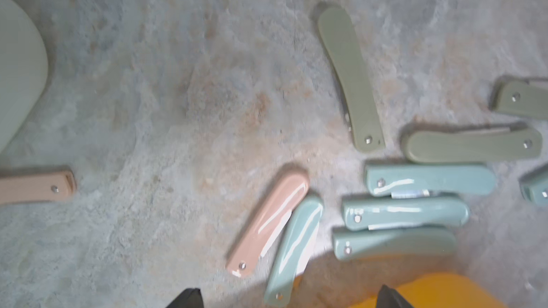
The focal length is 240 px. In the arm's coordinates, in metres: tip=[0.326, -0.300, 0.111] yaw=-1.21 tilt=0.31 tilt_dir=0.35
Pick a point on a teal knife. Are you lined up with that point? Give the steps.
Teal knife: pixel (292, 248)
Where the gripper would land: (291, 213)
Gap right in the image: about 0.001 m
Gap up in the image: about -0.027 m
Image right, in the arm's axes = (cos(yaw), sin(yaw)) = (cos(-1.21), sin(-1.21)) = (0.353, -0.936)
Image up, in the arm's axes = (-sin(yaw), cos(yaw)) = (0.936, 0.353)
Move = gap right * image right + gap up * image up = 0.001 * (0.353, -0.936) + (-0.027) * (0.936, 0.353) = (-0.025, -0.010) m
Target = tip + move = (0.326, -0.300) + (-0.025, -0.010) = (0.301, -0.310) m
Length of the move = sqrt((-0.025)^2 + (-0.010)^2) = 0.027 m
Lined up (within 0.02 m)? 0.027 >= 0.02, so no
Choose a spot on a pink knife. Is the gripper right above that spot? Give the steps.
Pink knife: pixel (269, 222)
Where the gripper would land: (291, 213)
Gap right in the image: about -0.016 m
Gap up in the image: about -0.007 m
Image right, in the arm's axes = (cos(yaw), sin(yaw)) = (cos(-1.21), sin(-1.21)) = (0.353, -0.936)
Image up, in the arm's axes = (-sin(yaw), cos(yaw)) = (0.936, 0.353)
Move = gap right * image right + gap up * image up = -0.016 * (0.353, -0.936) + (-0.007) * (0.936, 0.353) = (-0.012, 0.013) m
Target = tip + move = (0.326, -0.300) + (-0.012, 0.013) = (0.314, -0.287) m
Length of the move = sqrt((-0.012)^2 + 0.013^2) = 0.018 m
Lined up (within 0.02 m)? 0.018 < 0.02, so yes
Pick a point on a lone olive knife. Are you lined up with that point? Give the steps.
Lone olive knife: pixel (349, 76)
Where the gripper would land: (291, 213)
Gap right in the image: about 0.042 m
Gap up in the image: about 0.093 m
Image right, in the arm's axes = (cos(yaw), sin(yaw)) = (cos(-1.21), sin(-1.21)) = (0.353, -0.936)
Image up, in the arm's axes = (-sin(yaw), cos(yaw)) = (0.936, 0.353)
Move = gap right * image right + gap up * image up = 0.042 * (0.353, -0.936) + 0.093 * (0.936, 0.353) = (0.102, -0.006) m
Target = tip + move = (0.326, -0.300) + (0.102, -0.006) = (0.428, -0.306) m
Length of the move = sqrt(0.102^2 + (-0.006)^2) = 0.102 m
Lined up (within 0.02 m)? 0.102 >= 0.02, so no
